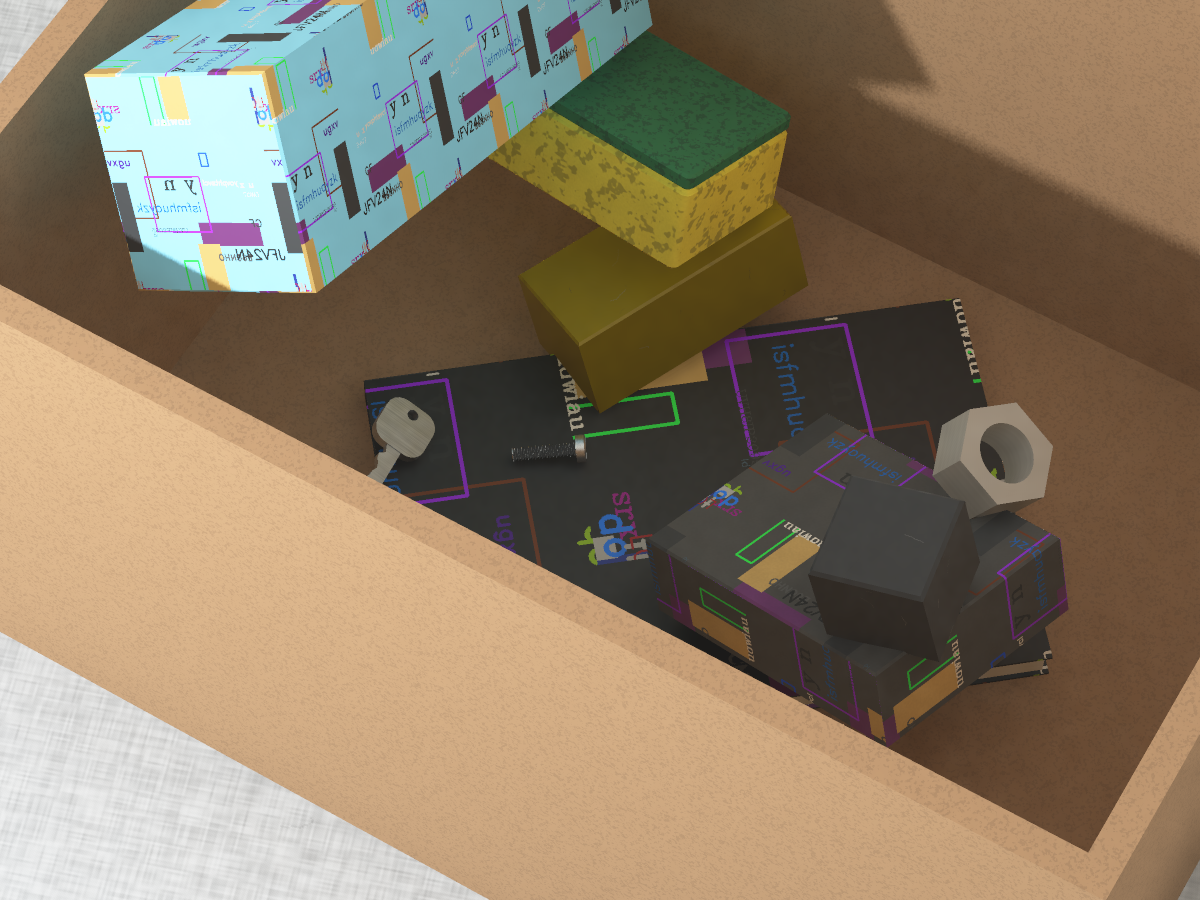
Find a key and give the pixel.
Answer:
[399,435]

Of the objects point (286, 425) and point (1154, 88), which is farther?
point (286, 425)

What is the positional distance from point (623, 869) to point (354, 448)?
225mm

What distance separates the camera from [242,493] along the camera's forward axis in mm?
1133

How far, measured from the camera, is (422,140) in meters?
1.197

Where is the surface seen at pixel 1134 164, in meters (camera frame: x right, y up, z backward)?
(0.175, 0.093, -1.295)

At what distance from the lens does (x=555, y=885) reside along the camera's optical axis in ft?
4.068

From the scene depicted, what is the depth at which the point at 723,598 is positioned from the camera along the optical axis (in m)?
1.267

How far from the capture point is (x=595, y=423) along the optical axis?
53.30 inches

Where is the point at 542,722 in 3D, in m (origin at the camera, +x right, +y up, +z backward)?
(-0.017, -0.079, -1.147)

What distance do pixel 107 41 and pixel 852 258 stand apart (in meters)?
0.319

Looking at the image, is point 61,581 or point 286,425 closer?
point 61,581

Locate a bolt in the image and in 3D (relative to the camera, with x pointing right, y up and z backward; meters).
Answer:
[554,451], at (-0.015, -0.001, -1.342)

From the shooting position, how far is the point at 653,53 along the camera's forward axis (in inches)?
52.67

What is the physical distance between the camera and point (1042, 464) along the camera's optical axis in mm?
1267

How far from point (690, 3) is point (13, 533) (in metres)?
0.301

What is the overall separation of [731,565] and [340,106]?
213mm

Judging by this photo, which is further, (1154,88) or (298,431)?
(298,431)

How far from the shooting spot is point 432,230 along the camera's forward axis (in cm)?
140.7
